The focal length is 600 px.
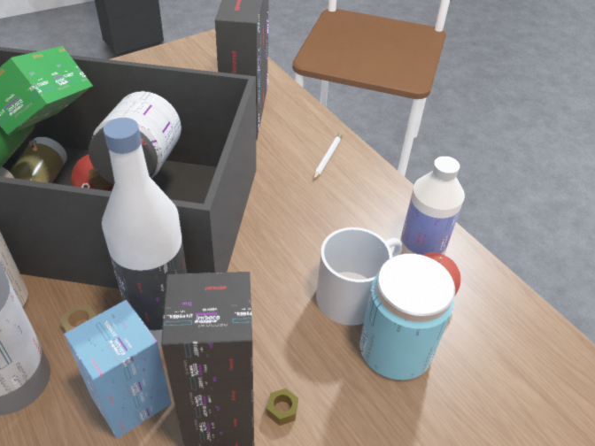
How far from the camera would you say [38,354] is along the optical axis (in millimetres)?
645

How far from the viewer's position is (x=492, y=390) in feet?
2.285

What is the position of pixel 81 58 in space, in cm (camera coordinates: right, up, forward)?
(-30.0, 22.8, 82.7)

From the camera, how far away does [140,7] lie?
263.4 centimetres

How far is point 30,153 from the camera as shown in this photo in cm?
85.4

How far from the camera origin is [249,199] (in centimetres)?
89.3

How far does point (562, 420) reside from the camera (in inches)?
26.58

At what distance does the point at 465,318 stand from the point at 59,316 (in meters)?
0.508

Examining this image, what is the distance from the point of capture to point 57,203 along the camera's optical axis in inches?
26.16

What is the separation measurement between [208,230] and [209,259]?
51 mm

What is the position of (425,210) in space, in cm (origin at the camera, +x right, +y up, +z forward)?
(16.1, 1.6, 75.6)

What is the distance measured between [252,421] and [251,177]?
402 millimetres

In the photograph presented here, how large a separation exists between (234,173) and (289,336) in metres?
0.213

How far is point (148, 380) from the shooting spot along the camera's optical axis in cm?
60.5

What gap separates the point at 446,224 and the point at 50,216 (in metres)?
0.483

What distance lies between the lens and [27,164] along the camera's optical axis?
838 mm

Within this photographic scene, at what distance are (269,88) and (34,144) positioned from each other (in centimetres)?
42.5

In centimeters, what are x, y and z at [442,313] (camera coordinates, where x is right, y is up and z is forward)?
(14.8, -9.3, 61.6)
